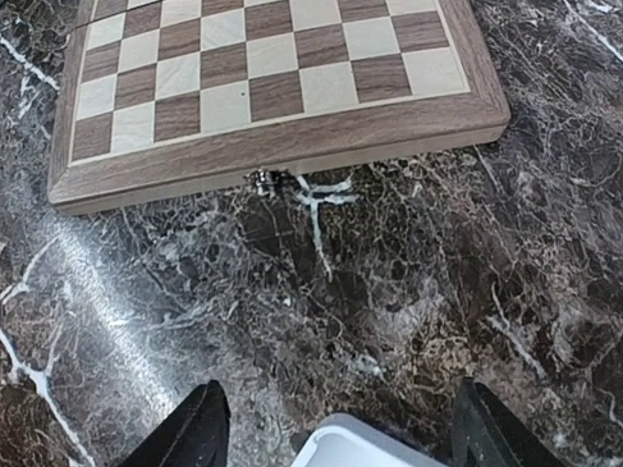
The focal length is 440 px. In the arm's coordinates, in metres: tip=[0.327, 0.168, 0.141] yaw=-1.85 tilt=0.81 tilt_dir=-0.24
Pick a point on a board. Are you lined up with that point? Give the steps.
Board: pixel (278, 23)
Spot straight below the gripper: (353, 371)
Offset right in the image ≈ -0.043 m
Offset up in the image ≈ 0.205 m
Image right, in the arm's axes = (cos(yaw), sin(yaw)) = (cos(-1.85), sin(-1.85)) = (-0.276, -0.961)
Image up, in the arm's axes = (-sin(yaw), cos(yaw)) = (0.961, -0.276)
Move = offset right × image right + offset up × image up = -0.043 × (-0.276, -0.961) + 0.205 × (0.961, -0.276) = (0.209, -0.015) m
Target = tip + move = (0.327, 0.168) + (0.209, -0.015) = (0.536, 0.153) m
Distance to move = √(0.209² + (-0.015)²) = 0.210 m
Lined up (within 0.02 m)? 0.210 ≥ 0.02, so no
